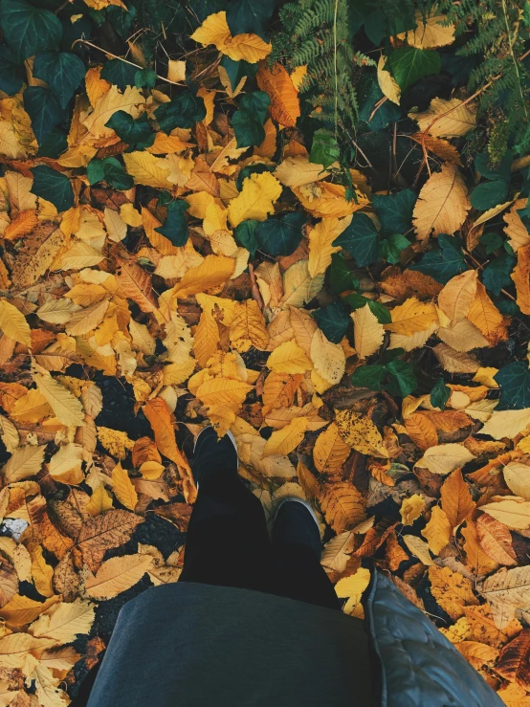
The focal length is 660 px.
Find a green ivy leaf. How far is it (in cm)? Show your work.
Pixel: (42, 111)
Endpoints: (35, 86), (48, 134)
Apparent size = √((48 - 35)² + (134 - 86)²) = 50 px
Actual size ≈ 8.0 cm
Depth = focal length · actual size / apparent size = 660 · 8.0 / 50 = 105.6 cm
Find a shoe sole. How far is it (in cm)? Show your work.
Pixel: (302, 503)
Endpoints: (280, 500), (318, 519)
Apparent size = √((318 - 280)² + (519 - 500)²) = 42 px
Actual size ≈ 7.6 cm
Depth = focal length · actual size / apparent size = 660 · 7.6 / 42 = 119.4 cm
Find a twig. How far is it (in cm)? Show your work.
Pixel: (125, 61)
Endpoints: (76, 39), (185, 85)
Apparent size = √((185 - 76)² + (85 - 39)²) = 118 px
Actual size ≈ 19.5 cm
Depth = focal length · actual size / apparent size = 660 · 19.5 / 118 = 109.1 cm
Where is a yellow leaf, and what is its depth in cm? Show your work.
Pixel: (441, 204)
Endpoints: (424, 239), (455, 166)
Apparent size = √((455 - 424)² + (239 - 166)²) = 79 px
Actual size ≈ 12.9 cm
Depth = focal length · actual size / apparent size = 660 · 12.9 / 79 = 107.8 cm
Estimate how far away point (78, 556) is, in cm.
123.3
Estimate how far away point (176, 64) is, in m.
1.07
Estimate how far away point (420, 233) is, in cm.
108.0
